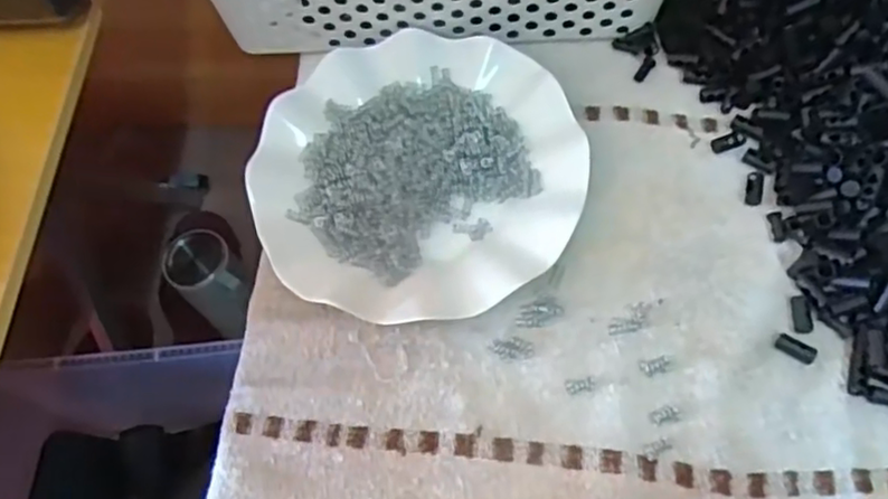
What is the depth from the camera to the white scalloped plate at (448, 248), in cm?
41.0
